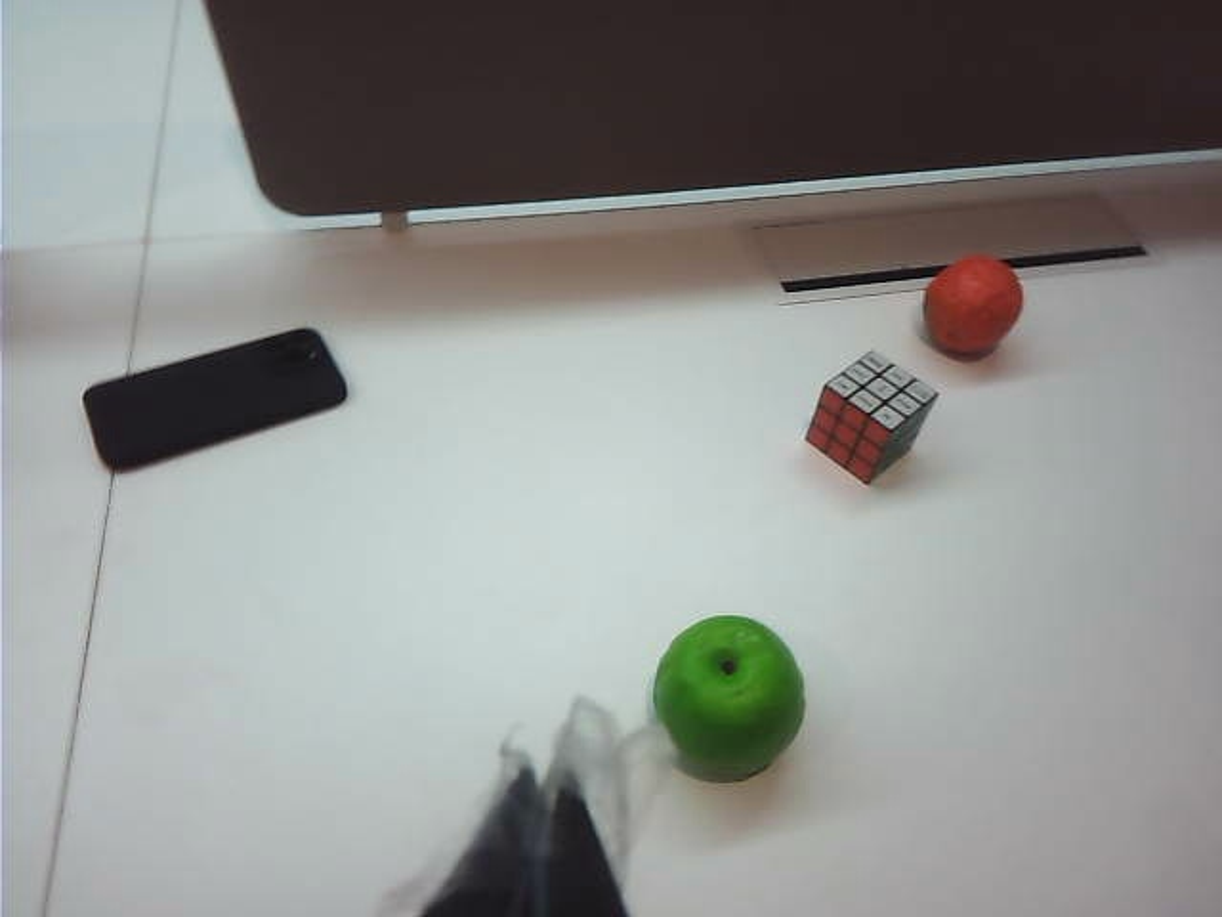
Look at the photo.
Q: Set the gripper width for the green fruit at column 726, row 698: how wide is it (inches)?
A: 3.0in
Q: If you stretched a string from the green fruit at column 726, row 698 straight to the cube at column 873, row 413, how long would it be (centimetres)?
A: 24.0cm
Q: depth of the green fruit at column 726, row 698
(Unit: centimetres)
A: 43.2cm
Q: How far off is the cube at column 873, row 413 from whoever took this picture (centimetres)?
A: 58.0cm
